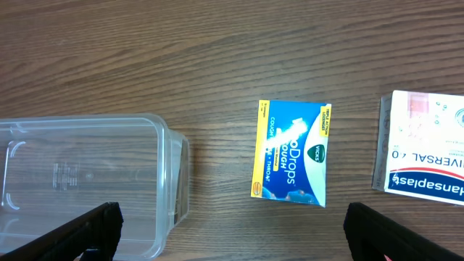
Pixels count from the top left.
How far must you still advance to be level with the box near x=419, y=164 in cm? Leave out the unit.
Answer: 12.5
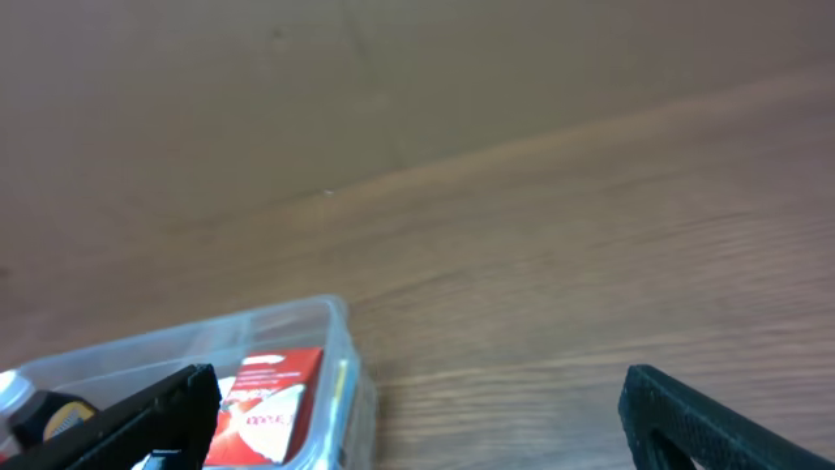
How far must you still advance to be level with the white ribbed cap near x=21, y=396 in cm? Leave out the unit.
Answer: 17.5
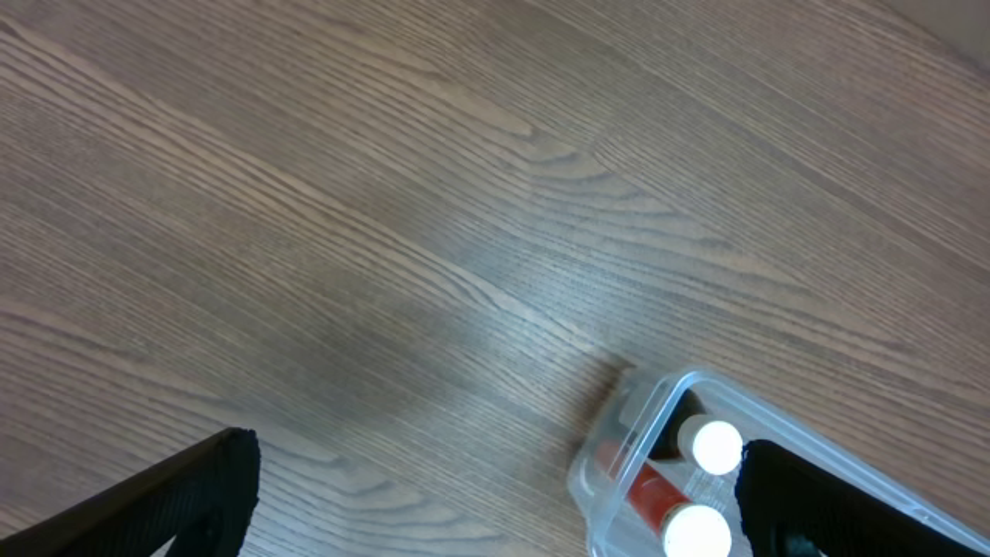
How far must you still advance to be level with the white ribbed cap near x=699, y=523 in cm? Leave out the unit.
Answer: 10.0
